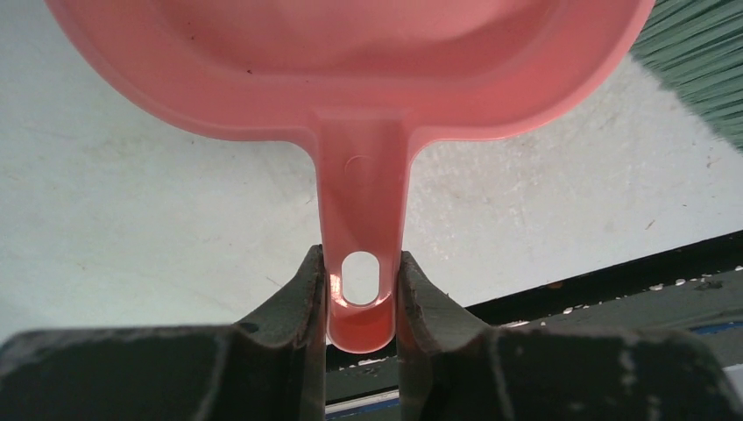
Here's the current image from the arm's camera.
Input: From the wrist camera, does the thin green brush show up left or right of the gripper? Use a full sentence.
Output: From the hand's current position, the thin green brush is to the right.
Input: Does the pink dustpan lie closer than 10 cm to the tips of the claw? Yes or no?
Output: yes
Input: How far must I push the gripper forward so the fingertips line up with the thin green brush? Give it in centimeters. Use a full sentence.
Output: Along where the gripper points, the separation between its tips and the thin green brush is 5.7 cm.
